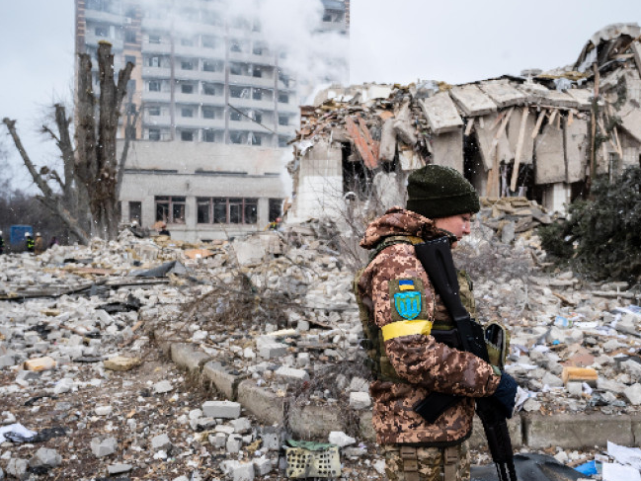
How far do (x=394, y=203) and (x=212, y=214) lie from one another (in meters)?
25.2

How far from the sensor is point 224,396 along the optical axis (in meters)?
3.98

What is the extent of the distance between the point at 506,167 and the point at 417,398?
1194 cm

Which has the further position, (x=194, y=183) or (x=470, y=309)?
(x=194, y=183)

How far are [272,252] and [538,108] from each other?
317 inches

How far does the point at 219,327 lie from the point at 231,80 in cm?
5262

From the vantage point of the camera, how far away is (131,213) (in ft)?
95.9

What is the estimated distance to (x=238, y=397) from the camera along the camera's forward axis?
3.84 metres

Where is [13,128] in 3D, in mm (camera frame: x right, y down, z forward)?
(-10485, -3829, 18248)

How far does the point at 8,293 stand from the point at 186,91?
49747 millimetres

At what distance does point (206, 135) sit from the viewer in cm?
5283

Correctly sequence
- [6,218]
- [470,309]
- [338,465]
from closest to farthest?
[470,309]
[338,465]
[6,218]

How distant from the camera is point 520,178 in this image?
1309 centimetres

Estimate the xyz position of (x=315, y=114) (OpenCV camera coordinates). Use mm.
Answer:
(-105, -3227, 12943)

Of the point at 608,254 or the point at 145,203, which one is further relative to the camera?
the point at 145,203

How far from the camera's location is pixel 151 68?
5332 cm

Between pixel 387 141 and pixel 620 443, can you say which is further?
pixel 387 141

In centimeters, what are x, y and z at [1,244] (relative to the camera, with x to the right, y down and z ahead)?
(-1283, 16, 2151)

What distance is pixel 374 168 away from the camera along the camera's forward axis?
455 inches

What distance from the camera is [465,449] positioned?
1845 millimetres

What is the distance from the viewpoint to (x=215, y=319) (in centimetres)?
547

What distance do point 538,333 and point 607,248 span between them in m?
2.79

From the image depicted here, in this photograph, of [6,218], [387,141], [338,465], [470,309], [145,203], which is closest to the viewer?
[470,309]
